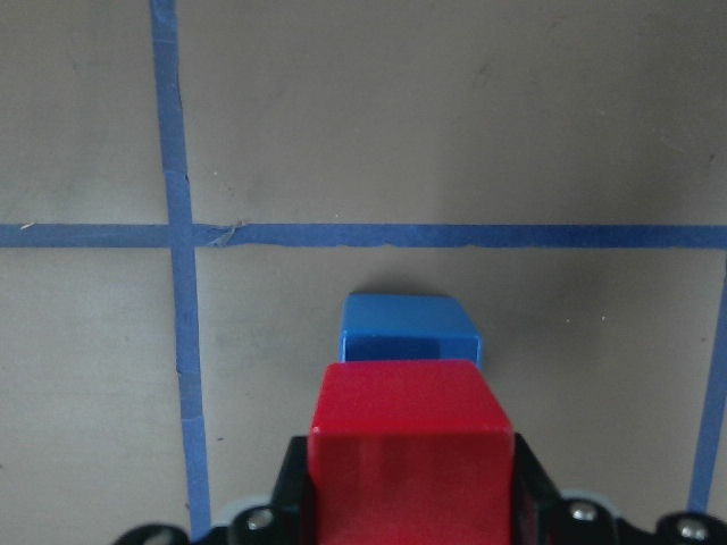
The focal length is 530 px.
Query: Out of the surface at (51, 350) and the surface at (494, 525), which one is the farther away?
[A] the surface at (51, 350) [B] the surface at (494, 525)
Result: A
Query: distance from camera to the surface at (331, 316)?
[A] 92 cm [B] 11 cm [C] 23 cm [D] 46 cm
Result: C
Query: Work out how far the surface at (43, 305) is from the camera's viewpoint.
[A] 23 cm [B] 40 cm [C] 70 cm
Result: A
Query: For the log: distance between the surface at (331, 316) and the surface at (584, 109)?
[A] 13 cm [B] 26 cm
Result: A
